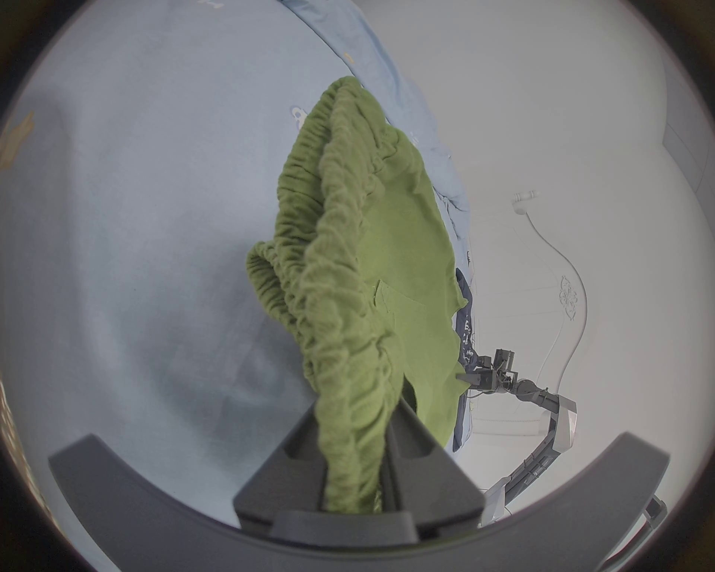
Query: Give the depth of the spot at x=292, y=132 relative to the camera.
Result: 0.129 m
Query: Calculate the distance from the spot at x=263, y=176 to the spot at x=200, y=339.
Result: 0.104 m
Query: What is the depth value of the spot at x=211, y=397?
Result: 0.071 m
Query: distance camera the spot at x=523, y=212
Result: 0.935 m
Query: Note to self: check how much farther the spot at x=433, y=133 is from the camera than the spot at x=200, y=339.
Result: 0.394 m
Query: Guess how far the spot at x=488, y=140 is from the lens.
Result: 1.080 m
